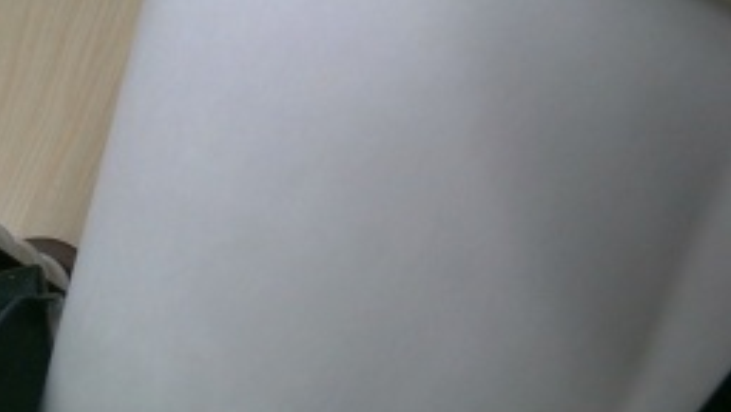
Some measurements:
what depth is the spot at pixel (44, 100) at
30.5 cm

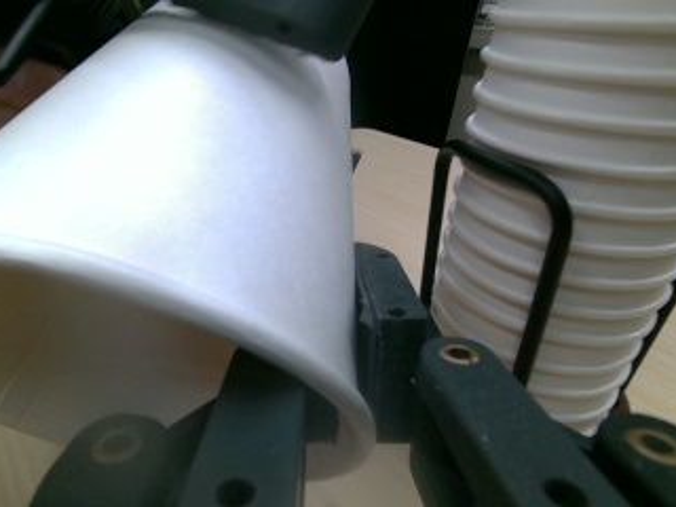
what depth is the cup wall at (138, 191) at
6.0 cm

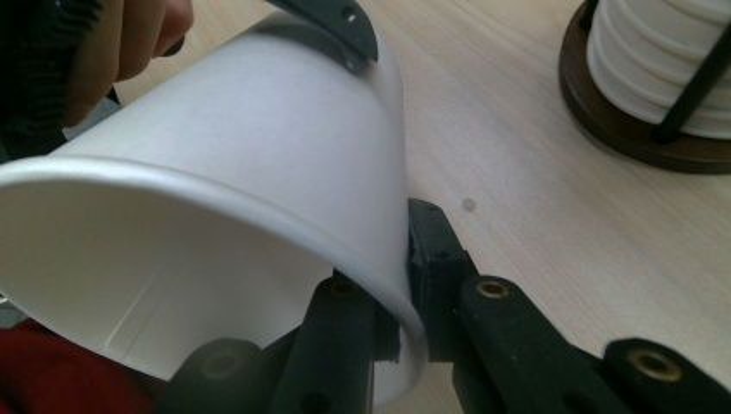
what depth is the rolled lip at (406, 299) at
7.3 cm

